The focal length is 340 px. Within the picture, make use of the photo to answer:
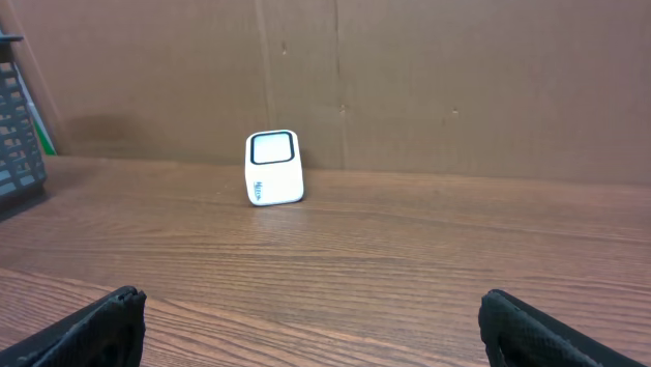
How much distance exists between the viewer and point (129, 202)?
587 mm

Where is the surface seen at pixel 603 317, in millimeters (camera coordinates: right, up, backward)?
(254, -122, -308)

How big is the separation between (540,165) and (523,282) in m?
0.285

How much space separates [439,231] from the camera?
1.470 feet

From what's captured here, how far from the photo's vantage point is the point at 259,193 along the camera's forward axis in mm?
532

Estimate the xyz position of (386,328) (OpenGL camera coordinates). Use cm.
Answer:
(5.7, -13.4, -31.3)

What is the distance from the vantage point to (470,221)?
46.7 centimetres

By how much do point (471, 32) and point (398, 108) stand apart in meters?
0.155

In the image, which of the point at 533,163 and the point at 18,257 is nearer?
the point at 18,257

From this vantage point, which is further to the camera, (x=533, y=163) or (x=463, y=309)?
(x=533, y=163)

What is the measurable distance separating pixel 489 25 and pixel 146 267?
0.580 metres

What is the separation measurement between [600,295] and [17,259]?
2.307 ft

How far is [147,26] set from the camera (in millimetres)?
655

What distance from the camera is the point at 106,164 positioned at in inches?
30.82

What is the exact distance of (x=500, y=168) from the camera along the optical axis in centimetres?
57.7

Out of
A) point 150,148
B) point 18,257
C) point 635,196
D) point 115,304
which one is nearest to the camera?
point 115,304

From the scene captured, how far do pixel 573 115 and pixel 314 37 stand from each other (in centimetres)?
42.8

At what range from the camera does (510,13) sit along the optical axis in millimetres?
477

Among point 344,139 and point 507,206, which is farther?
point 344,139

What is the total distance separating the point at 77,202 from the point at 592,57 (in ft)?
2.844

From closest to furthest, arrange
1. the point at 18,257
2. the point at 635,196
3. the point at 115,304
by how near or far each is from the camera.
the point at 115,304
the point at 18,257
the point at 635,196

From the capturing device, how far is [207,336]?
31.6 cm

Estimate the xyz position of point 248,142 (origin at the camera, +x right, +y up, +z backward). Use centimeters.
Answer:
(-13.2, 7.0, -57.7)
